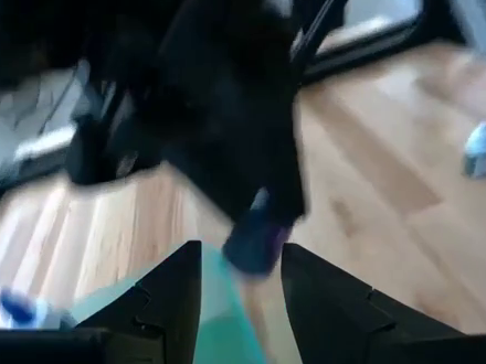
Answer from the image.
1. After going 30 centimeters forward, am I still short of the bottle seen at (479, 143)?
no
